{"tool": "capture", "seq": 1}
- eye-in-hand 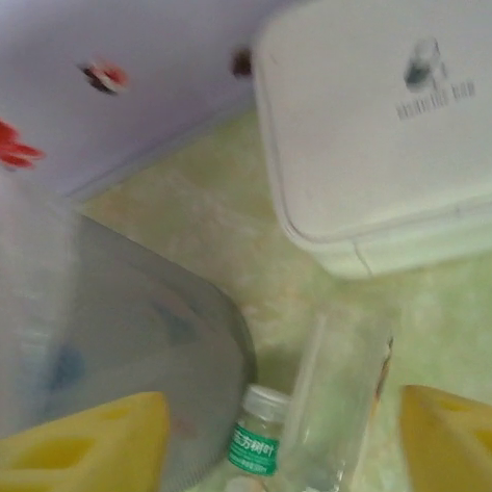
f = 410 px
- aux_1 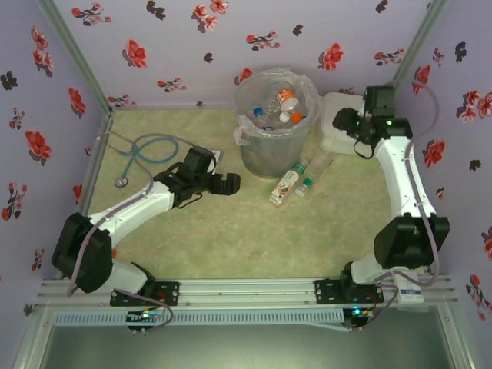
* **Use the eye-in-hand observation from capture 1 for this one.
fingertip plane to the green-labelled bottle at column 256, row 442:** 14.9cm.
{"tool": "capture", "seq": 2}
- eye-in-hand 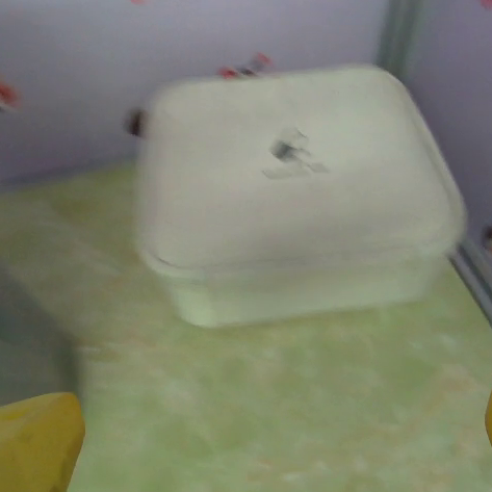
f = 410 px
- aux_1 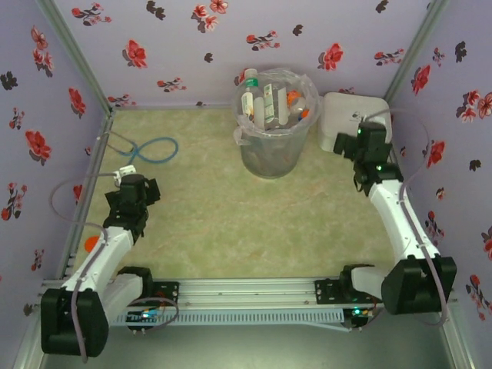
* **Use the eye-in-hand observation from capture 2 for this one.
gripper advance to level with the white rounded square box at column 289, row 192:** 24.9cm.
